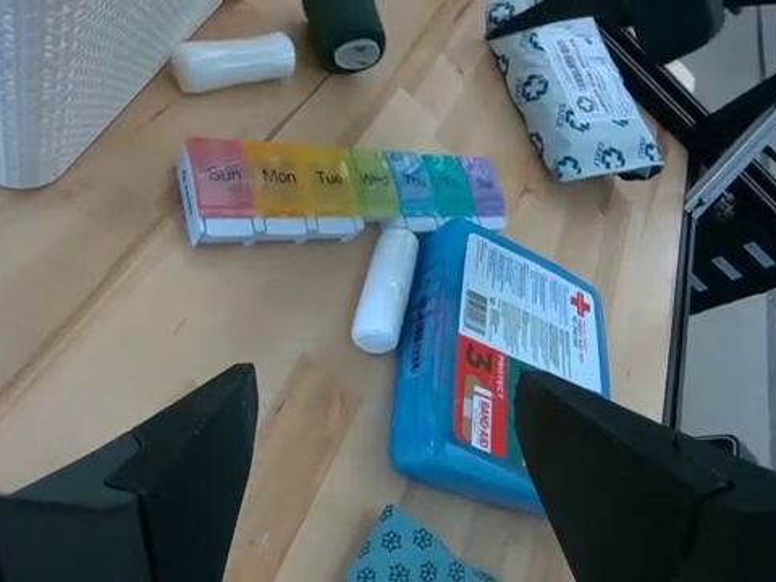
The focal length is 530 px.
With the white tube at 233,62 and the pill organiser strip at 343,193 compared, the object at the greater distance from the fingertips is the white tube.
Left/right direction to push the blue first-aid box at 497,372 to the white tube at 233,62: left.
For the pill organiser strip at 343,193 versus the blue first-aid box at 497,372 in the camera frame, the vertical direction is up.
